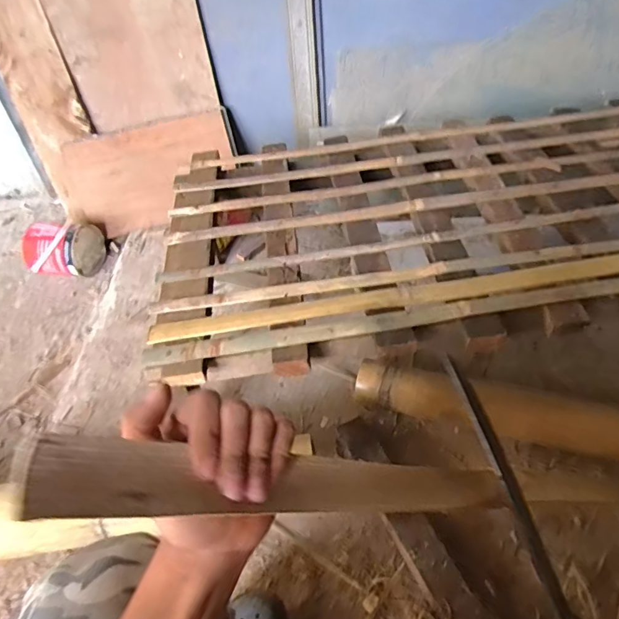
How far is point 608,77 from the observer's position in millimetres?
1258

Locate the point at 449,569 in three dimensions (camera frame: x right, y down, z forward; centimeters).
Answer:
(21.7, 40.0, 77.7)

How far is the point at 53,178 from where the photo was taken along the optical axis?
1.476m

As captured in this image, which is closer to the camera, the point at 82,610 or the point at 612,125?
the point at 82,610

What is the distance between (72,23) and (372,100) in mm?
837

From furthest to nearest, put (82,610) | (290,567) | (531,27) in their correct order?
(531,27) > (290,567) > (82,610)

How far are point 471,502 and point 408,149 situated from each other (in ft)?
2.694

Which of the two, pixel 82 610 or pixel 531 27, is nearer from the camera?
pixel 82 610

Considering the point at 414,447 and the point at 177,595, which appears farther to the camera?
the point at 414,447

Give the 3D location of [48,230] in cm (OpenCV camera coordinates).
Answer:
(-76.4, -23.5, 138.3)

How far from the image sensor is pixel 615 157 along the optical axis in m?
0.977

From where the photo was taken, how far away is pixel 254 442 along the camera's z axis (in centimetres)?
30.6

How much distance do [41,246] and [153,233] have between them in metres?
0.310

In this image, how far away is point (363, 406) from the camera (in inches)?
39.87

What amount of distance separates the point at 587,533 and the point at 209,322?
72.5 centimetres

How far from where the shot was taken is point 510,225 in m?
0.875

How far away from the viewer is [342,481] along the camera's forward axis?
1.192 ft

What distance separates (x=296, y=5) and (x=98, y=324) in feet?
3.210

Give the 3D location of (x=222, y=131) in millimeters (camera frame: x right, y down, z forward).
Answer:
(-260, -532, 1380)

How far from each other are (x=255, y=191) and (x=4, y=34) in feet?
2.703

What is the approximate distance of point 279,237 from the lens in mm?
933

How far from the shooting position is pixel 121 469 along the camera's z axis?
0.266 m

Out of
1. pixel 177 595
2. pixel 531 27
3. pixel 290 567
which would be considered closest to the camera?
pixel 177 595
